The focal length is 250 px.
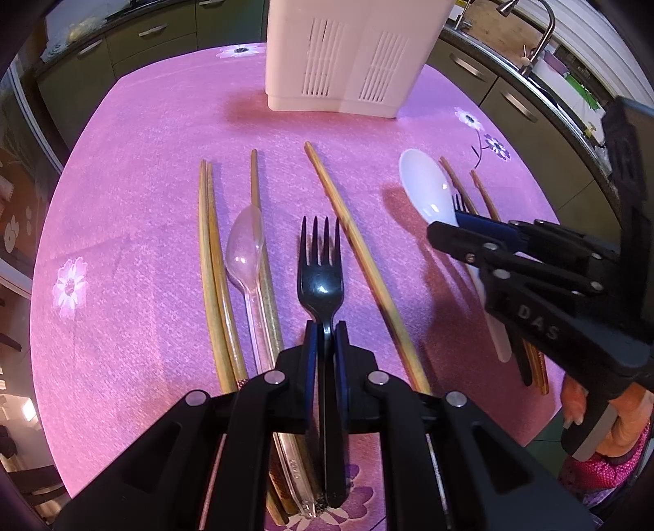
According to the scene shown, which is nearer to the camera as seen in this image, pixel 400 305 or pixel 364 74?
pixel 400 305

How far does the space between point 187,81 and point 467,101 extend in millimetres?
427

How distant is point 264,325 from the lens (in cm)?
12.4

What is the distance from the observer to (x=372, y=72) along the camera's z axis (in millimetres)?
163

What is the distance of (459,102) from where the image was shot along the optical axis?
11.45 inches

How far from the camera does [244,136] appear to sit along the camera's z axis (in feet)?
0.57

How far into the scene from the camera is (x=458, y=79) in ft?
1.75

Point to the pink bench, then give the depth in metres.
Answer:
(143,163), 0.150 metres

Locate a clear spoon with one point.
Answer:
[245,253]

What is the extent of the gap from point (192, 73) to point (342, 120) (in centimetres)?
21.4

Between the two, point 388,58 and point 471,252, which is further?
point 388,58

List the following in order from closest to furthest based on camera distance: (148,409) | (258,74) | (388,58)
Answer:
(148,409), (388,58), (258,74)

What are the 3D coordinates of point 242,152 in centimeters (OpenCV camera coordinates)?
(-6.1, -8.7, 16.8)

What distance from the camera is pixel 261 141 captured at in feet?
0.57

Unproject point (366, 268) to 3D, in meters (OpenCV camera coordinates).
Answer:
(0.025, 0.000, 0.147)

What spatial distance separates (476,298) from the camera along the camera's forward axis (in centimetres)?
15.6

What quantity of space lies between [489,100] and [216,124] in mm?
775

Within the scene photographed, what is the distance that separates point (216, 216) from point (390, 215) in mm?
115

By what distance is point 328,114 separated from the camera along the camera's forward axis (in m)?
0.20
